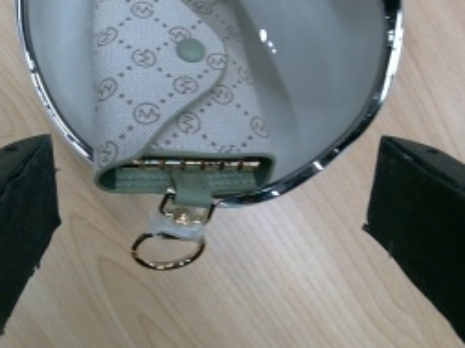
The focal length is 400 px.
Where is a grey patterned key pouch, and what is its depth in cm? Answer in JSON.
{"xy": [182, 142], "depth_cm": 13.0}
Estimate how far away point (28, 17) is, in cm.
13.6
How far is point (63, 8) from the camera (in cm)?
15.7
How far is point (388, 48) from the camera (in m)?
0.12
